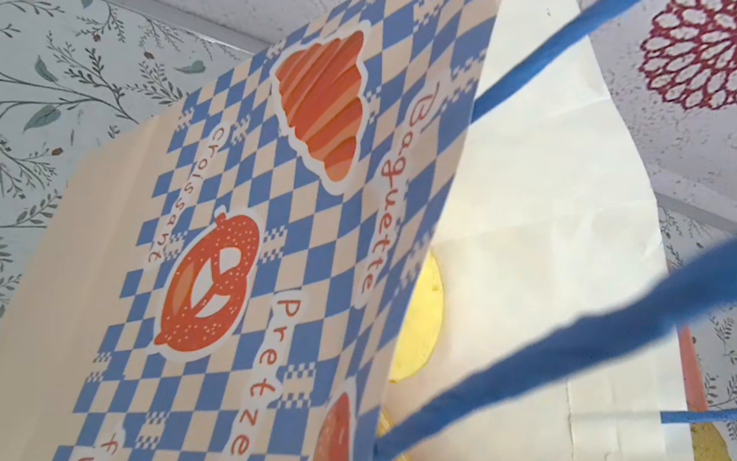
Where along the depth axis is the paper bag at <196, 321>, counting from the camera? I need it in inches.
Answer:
7
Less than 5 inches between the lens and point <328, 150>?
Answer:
no
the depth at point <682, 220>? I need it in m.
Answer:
0.67
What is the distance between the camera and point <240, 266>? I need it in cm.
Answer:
17
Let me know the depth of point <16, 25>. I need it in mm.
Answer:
477
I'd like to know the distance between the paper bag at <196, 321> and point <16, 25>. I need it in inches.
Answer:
17
